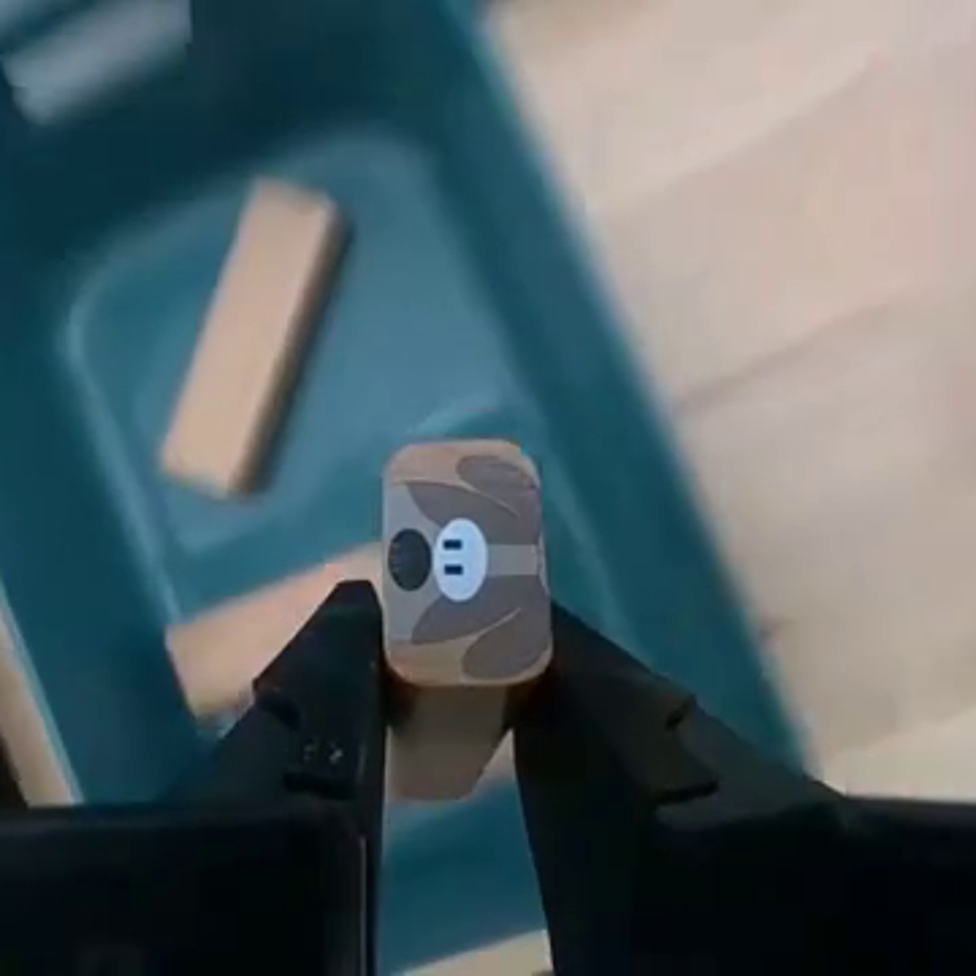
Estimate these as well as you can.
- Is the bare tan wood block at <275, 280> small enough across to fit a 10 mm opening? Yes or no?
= no
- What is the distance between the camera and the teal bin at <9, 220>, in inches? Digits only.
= 8.6
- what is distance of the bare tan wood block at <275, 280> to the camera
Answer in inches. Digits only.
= 8.8
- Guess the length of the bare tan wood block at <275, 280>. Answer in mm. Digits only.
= 80
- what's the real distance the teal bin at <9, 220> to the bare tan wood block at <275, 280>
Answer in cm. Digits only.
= 6.8
